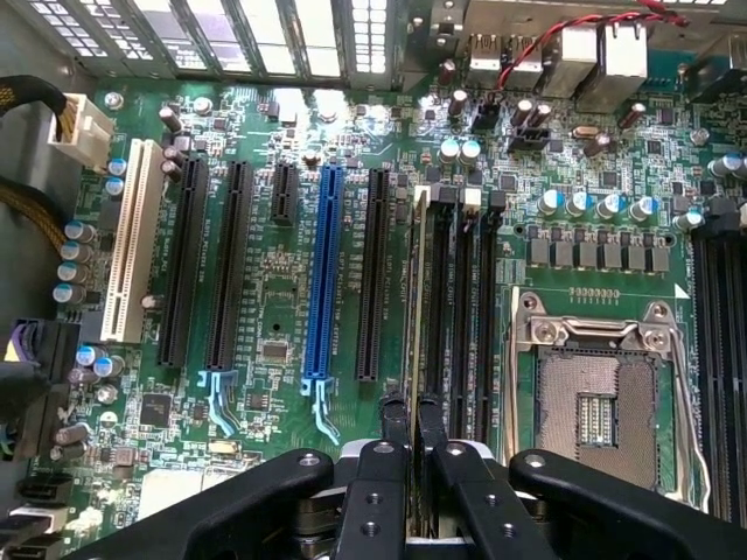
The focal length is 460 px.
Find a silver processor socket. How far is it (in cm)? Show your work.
Location: (595, 397)
Opposite edges: (534, 416), (655, 420)
Span in the image = √((655 - 534)² + (420 - 416)²) = 121 px
Physical span ≈ 5.0 cm
Distance from the camera = focal length × physical span / span in the image = 460 × 5.0 / 121 = 19.0 cm
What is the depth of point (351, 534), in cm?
7.4
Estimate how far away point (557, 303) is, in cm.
19.7
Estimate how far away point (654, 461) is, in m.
0.19
